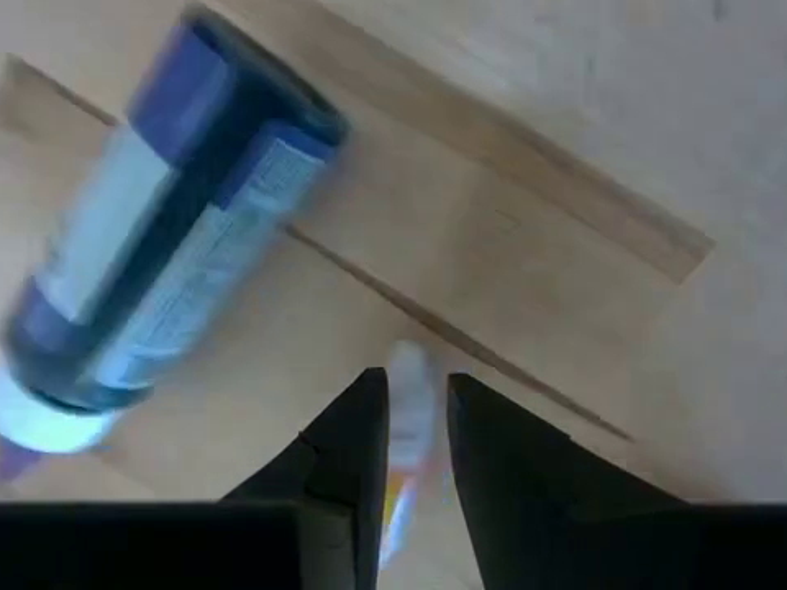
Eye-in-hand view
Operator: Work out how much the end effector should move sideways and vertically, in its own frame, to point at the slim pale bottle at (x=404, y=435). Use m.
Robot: It's 0.001 meters left and 0.022 meters down in the gripper's frame.
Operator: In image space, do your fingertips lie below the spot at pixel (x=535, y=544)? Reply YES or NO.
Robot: NO.
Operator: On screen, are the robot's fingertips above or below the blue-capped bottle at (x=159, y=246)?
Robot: The robot's fingertips appear below the blue-capped bottle at (x=159, y=246) in the picture.
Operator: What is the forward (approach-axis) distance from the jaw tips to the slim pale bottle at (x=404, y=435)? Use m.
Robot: Looks like 0.018 meters.
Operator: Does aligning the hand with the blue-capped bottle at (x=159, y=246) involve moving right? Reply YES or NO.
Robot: NO.
